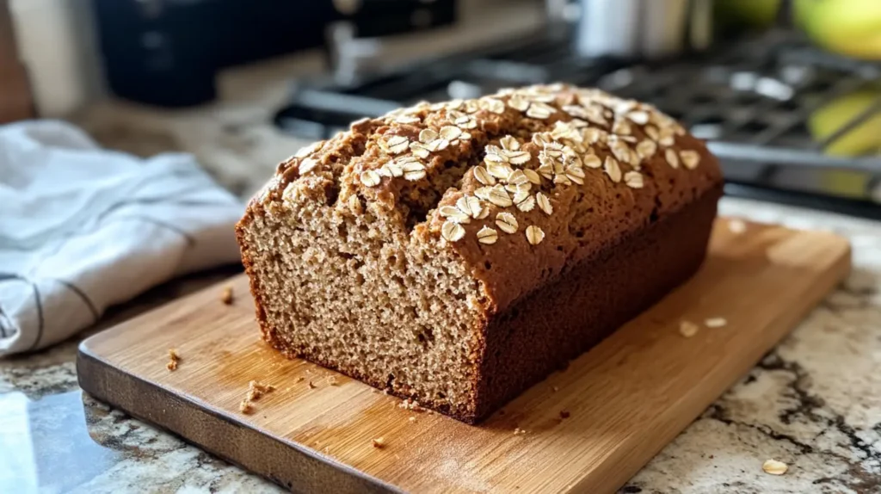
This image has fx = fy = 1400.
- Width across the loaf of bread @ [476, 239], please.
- It's about 0.127 meters across.
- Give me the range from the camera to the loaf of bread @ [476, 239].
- It's roughly 0.549 meters from the lens.
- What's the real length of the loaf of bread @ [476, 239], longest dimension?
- 0.200 meters or so.
